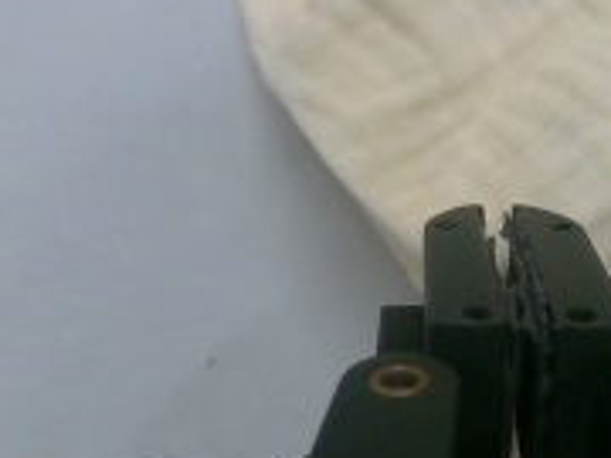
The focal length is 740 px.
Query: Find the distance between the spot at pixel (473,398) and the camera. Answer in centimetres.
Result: ~7.9 cm
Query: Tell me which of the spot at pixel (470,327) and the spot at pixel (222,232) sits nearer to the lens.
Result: The spot at pixel (470,327)
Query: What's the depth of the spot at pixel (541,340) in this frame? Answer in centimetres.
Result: ~8.0 cm
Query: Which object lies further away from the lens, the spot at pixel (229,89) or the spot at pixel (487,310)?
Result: The spot at pixel (229,89)
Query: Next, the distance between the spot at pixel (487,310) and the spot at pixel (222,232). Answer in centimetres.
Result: ~7.5 cm
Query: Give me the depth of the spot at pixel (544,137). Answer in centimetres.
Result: ~13.1 cm
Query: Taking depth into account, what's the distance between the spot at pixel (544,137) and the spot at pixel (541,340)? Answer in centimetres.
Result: ~6.1 cm
